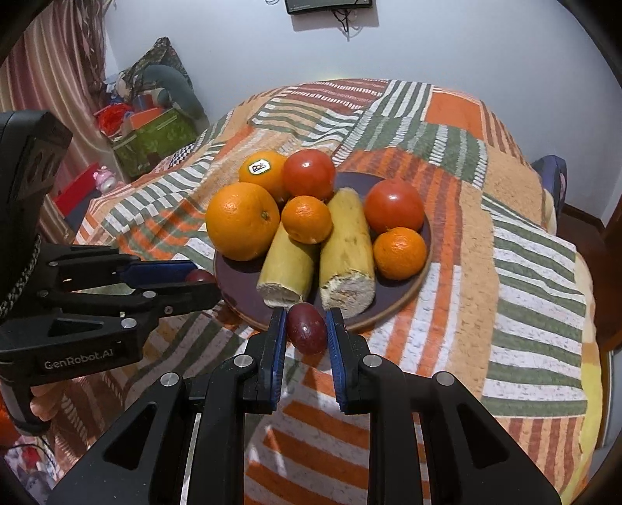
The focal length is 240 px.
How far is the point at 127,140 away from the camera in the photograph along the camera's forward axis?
40.78 inches

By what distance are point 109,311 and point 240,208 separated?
4.85 inches

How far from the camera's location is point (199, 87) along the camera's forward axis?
1149mm

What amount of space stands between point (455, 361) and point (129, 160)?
5.744 ft

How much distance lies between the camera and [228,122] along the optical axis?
466 millimetres

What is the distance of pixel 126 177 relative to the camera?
128.6cm

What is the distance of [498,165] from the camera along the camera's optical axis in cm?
25.0

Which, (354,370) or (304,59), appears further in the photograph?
(304,59)

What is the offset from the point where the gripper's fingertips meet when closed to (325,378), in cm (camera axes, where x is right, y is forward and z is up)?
(1.2, 0.5, -3.7)

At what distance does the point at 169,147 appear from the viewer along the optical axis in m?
1.218

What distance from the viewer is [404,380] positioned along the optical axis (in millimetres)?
65

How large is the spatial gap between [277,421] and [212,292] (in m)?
0.086

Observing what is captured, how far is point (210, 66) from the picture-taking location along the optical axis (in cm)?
101.7

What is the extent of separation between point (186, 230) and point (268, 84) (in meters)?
1.222

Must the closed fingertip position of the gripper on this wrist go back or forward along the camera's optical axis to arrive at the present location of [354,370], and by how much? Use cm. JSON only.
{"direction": "back", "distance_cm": 5.4}

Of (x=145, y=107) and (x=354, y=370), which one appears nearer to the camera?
(x=354, y=370)

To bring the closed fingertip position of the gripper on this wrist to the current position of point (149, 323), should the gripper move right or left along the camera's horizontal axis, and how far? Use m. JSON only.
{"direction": "left", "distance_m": 0.069}

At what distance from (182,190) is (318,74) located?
106.0 cm

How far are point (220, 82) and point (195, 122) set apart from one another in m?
0.350

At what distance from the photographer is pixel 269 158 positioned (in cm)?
20.8

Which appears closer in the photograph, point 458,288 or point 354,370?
point 354,370

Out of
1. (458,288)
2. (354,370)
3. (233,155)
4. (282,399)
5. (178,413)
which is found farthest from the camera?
(233,155)

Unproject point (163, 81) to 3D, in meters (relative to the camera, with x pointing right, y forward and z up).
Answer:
(-0.862, 0.979, 1.078)

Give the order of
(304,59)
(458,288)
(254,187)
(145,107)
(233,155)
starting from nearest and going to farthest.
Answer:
(458,288), (254,187), (233,155), (304,59), (145,107)

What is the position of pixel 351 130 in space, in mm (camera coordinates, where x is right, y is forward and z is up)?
(75, 337, 201)

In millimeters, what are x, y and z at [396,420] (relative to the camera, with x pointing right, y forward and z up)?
(24, 49, -43)

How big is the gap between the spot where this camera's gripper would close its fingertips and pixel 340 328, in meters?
0.034
